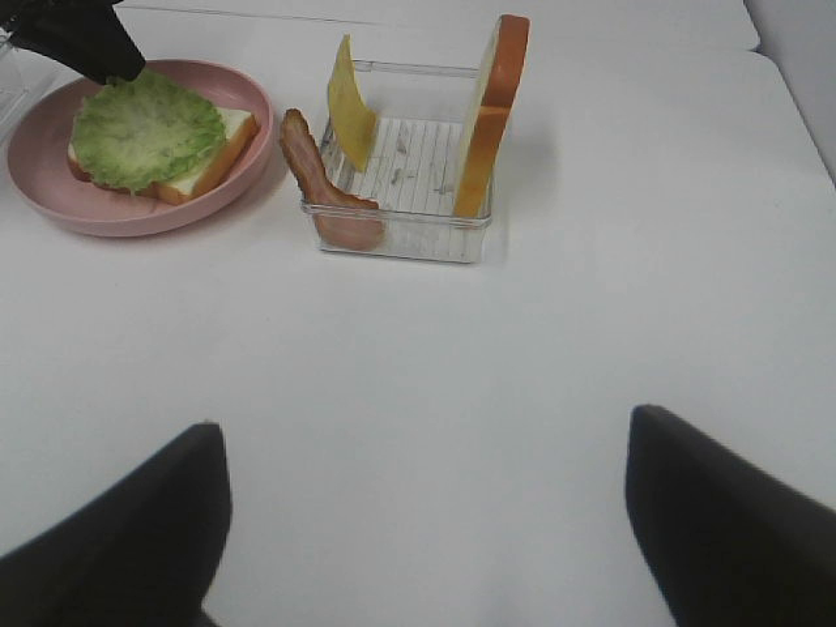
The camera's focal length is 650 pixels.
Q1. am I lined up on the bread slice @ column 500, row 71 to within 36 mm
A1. no

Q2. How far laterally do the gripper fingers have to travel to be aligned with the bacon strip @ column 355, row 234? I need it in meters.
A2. 0.037 m left

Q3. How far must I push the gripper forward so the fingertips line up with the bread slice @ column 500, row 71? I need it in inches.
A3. ~12.8 in

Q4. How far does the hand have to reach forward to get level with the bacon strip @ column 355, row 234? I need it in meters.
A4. ~0.346 m

